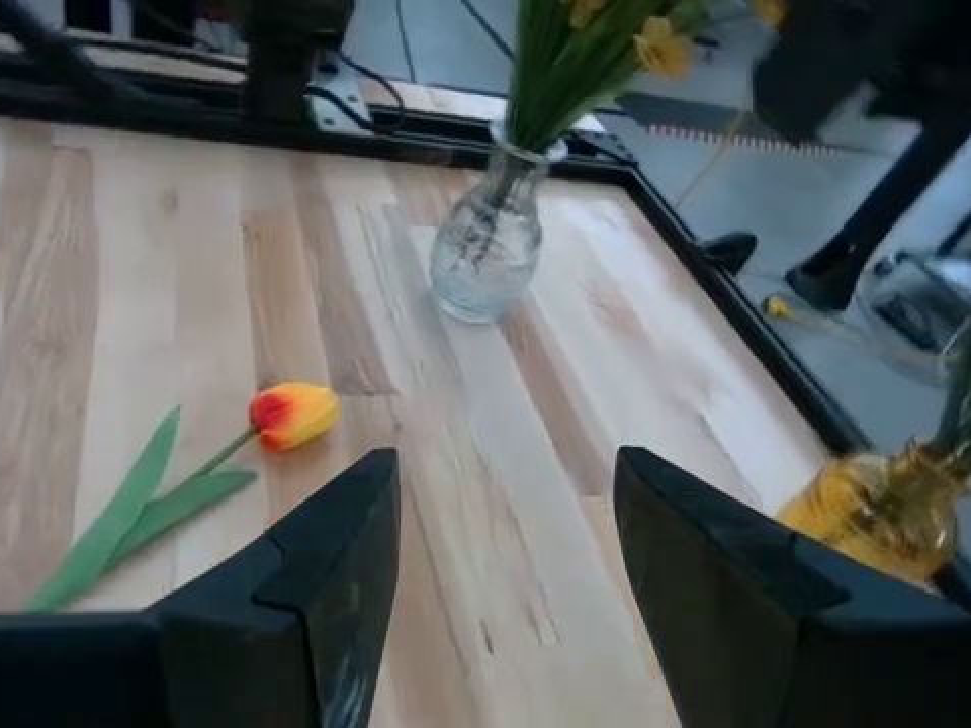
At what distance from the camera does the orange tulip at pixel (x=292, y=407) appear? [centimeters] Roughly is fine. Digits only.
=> 35
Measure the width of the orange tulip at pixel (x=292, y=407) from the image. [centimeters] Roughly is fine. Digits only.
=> 4
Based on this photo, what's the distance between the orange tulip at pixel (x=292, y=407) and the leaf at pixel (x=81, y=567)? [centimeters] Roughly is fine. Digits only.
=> 12
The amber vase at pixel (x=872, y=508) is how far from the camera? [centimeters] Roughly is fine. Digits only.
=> 30
